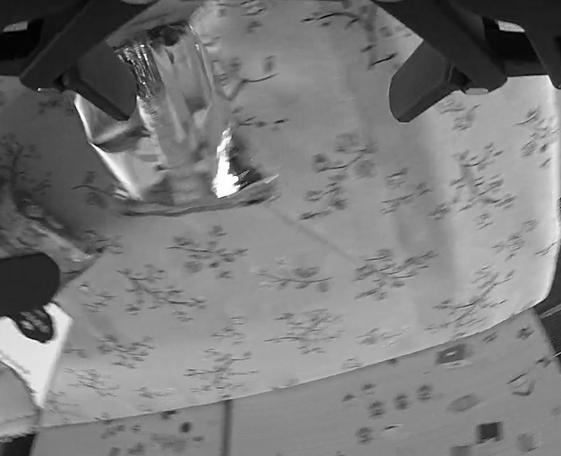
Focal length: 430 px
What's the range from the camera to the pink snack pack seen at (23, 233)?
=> 19.3 centimeters
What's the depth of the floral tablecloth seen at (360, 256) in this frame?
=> 24.7 centimeters
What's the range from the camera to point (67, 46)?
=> 7.1 centimeters
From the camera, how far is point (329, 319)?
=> 28.5 centimeters
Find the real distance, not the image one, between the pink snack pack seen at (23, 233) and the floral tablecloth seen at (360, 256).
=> 18.9 centimeters
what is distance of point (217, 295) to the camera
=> 26.4 centimeters
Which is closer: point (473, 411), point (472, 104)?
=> Point (472, 104)
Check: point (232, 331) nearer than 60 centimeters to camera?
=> Yes
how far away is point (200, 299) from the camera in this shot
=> 26.6 centimeters
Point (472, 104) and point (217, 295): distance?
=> 18.5 centimeters
